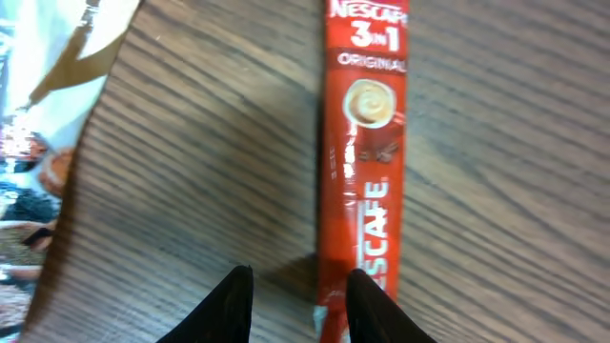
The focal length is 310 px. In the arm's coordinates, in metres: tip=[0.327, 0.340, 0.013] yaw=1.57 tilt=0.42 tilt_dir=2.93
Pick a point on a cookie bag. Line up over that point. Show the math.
Cookie bag: pixel (62, 34)
Spot straight below the gripper: (297, 264)
Gap right in the picture ≈ -0.075 m
Gap up in the picture ≈ 0.076 m
Picture right, in the arm's axes = (cos(yaw), sin(yaw)) = (cos(1.57), sin(1.57)) = (0.001, 1.000)
Picture up, in the arm's axes = (-sin(yaw), cos(yaw)) = (-1.000, 0.001)
Move = gap right × picture right + gap up × picture up = -0.075 × (0.001, 1.000) + 0.076 × (-1.000, 0.001) = (-0.076, -0.075) m
New position = tip + move = (0.327, 0.340) + (-0.076, -0.075) = (0.251, 0.265) m
Length of the move = √((-0.076)² + (-0.075)²) = 0.107 m
Lined up before the move (within 0.02 m)? 0.107 ≥ 0.02, so no
